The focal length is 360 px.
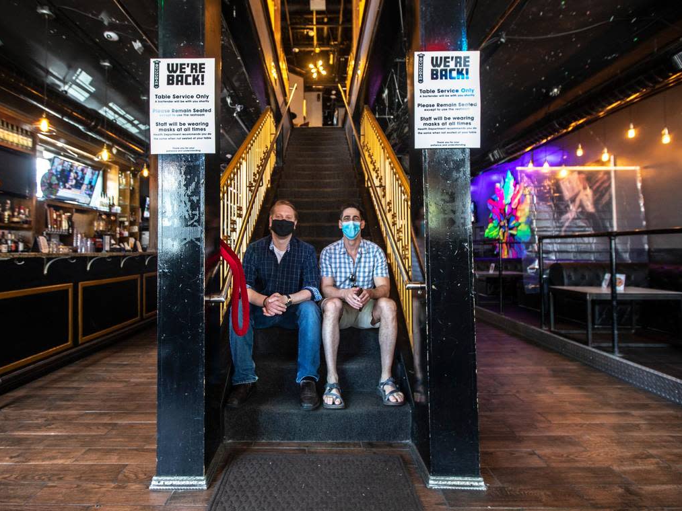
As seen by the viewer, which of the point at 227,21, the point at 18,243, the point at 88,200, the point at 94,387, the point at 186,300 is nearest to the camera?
the point at 186,300

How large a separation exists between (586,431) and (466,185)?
5.71ft

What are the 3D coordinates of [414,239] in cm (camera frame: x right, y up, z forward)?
(42, 9, 205)

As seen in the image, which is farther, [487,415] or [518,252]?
[518,252]

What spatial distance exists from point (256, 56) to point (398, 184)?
3796 millimetres

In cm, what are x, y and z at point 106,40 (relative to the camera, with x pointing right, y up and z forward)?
(-312, 286, 474)

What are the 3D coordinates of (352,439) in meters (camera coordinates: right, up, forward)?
(0.07, -1.09, 2.10)

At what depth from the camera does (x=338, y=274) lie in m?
2.57

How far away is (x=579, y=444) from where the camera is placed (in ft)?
6.77

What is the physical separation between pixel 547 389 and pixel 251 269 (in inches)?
99.5

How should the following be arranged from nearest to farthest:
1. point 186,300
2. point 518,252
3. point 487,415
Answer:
point 186,300 < point 487,415 < point 518,252

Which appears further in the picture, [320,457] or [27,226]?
[27,226]

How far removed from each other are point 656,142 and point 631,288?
13.4ft

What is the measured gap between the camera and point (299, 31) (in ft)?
32.3

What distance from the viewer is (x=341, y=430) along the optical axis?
2105mm

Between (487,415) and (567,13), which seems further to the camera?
(567,13)

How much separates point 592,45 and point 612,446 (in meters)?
5.81

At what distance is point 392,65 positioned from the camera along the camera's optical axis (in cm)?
565

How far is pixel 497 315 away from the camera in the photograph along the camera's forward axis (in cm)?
555

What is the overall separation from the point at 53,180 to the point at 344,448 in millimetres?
7601

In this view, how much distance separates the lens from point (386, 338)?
88.9 inches

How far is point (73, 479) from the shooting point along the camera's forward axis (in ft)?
5.77

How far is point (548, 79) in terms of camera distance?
637cm
